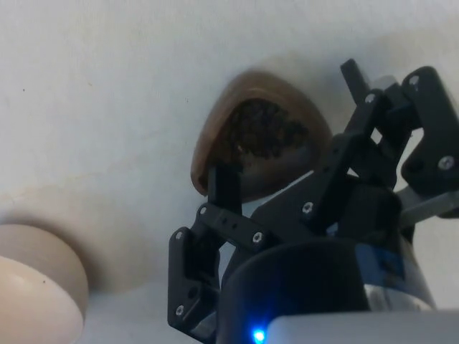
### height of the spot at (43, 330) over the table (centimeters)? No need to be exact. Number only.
4

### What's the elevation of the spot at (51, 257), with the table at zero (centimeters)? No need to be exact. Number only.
4

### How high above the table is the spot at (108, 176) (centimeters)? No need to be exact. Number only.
0

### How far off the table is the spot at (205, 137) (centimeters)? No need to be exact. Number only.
2

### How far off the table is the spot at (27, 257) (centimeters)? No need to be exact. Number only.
5

